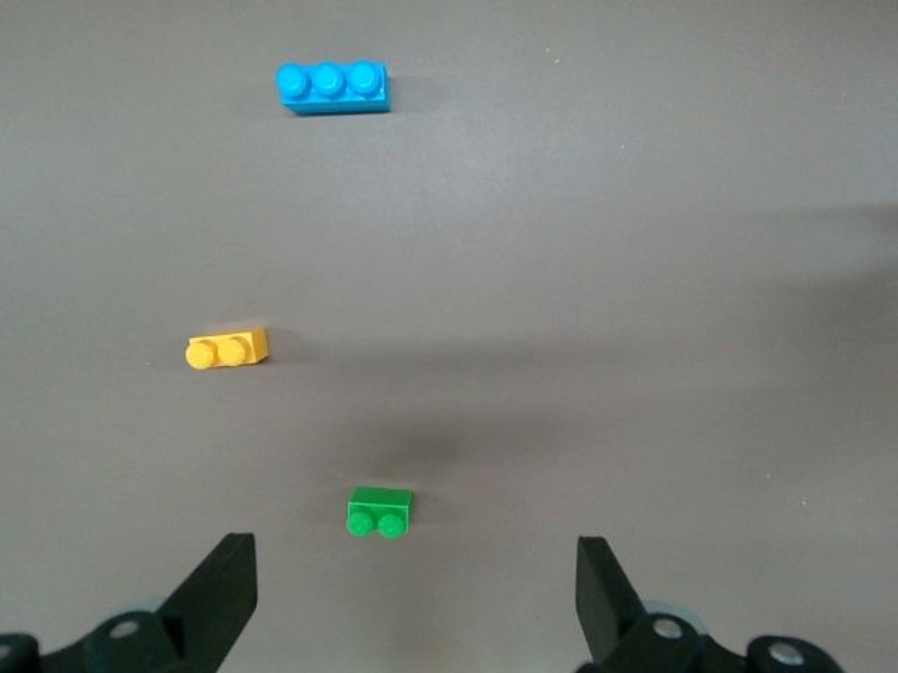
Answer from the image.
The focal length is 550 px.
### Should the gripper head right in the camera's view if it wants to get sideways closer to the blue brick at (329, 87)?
No

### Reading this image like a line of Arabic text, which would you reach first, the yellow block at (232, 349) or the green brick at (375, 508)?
The green brick

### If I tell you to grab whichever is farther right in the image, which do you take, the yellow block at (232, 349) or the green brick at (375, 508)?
The green brick

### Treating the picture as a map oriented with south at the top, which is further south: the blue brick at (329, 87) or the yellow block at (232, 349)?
The blue brick

